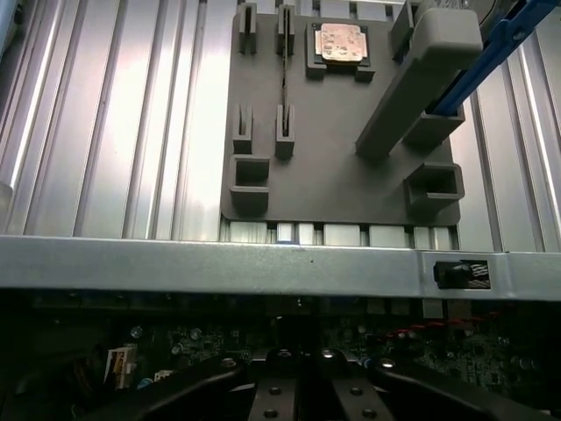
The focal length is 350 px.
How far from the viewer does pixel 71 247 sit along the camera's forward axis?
0.111 metres

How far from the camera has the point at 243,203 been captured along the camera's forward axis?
0.924 ft

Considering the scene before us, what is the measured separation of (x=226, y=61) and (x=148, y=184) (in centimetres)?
14.7

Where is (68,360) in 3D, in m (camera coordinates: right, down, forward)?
(-0.116, 0.080, 0.188)

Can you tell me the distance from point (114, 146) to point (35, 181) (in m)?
0.072

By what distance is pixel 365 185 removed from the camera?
308 mm

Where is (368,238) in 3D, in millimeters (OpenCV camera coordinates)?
(78, 20, 303)

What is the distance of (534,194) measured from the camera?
32.0 cm

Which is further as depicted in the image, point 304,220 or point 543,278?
point 304,220

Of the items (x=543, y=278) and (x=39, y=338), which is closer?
(x=543, y=278)

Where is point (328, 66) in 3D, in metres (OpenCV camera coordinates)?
(0.047, -0.144, 0.332)

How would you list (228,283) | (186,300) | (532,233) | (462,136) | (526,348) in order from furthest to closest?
(462,136) → (532,233) → (526,348) → (186,300) → (228,283)

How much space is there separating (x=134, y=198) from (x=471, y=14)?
0.892ft

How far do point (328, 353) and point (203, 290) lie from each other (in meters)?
0.044

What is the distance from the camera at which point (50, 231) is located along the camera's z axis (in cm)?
28.2

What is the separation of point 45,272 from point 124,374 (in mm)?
140

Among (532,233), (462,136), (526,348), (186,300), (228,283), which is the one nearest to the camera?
(228,283)

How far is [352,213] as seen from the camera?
0.986 ft

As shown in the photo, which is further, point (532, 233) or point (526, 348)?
point (532, 233)

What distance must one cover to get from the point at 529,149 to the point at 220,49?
0.321 m

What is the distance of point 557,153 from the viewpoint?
1.095 feet

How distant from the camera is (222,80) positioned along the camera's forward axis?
337mm

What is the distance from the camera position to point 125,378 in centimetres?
22.0
